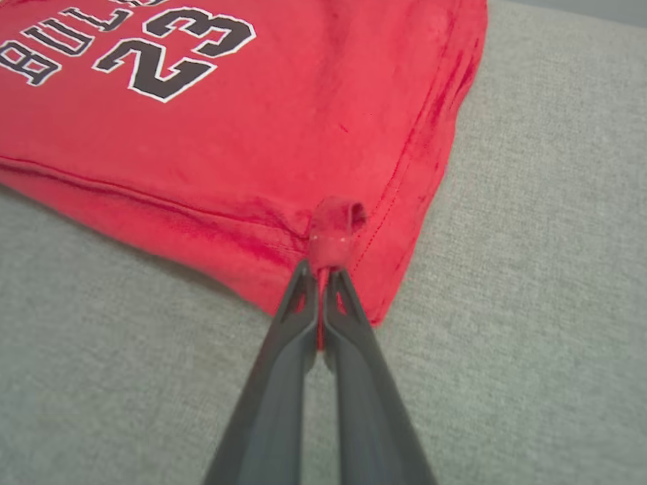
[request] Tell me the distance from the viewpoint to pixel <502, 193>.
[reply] 169 millimeters
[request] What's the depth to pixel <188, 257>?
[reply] 149 millimeters
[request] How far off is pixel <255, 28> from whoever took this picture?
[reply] 224 millimeters
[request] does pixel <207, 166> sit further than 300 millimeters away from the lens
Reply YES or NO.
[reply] NO
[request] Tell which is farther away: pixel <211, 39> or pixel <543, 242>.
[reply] pixel <211, 39>
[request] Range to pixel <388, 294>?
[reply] 140 millimeters
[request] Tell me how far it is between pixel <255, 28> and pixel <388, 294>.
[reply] 195 millimeters
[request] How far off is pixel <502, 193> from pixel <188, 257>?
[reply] 148 millimeters
